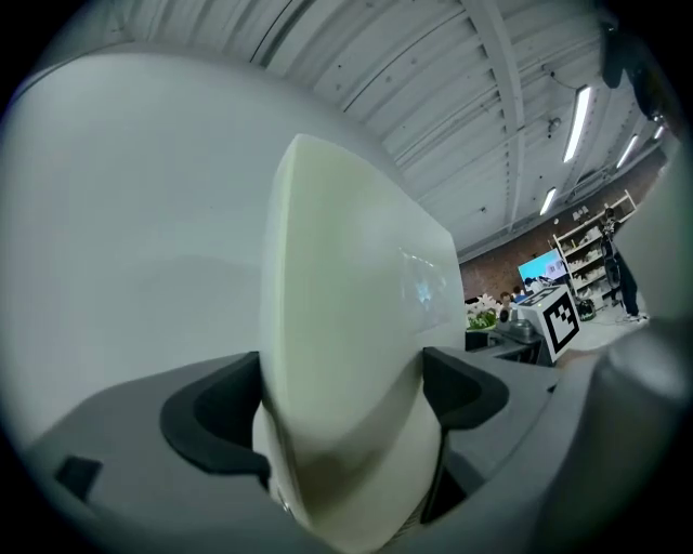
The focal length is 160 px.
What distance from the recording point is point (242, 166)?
0.228 metres

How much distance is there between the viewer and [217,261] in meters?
0.167

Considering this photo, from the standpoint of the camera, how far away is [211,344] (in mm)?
135

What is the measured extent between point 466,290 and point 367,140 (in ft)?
17.825

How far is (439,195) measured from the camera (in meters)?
2.112

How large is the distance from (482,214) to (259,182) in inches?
165.96

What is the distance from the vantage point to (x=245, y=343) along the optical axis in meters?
0.158

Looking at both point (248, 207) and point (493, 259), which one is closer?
point (248, 207)

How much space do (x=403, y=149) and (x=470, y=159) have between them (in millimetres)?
1012

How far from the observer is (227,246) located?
18.1 centimetres

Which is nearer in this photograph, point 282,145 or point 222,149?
point 222,149

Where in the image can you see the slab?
(347,357)

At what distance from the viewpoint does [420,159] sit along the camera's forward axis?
4.869ft

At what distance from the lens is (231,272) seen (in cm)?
17.5

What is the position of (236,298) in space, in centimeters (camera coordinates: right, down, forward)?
(-12.8, 2.8, 17.0)

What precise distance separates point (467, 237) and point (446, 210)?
214.2cm

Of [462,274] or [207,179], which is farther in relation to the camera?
[462,274]

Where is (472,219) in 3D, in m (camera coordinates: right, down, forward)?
(2.768, -1.204, 2.945)
